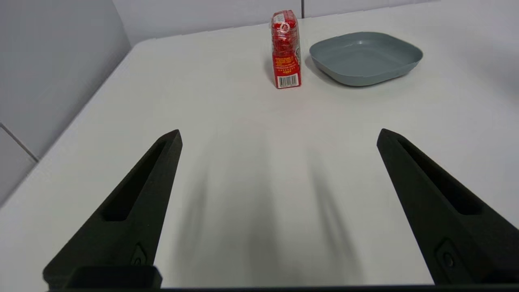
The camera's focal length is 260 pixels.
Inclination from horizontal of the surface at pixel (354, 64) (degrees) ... 2
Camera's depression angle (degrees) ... 41
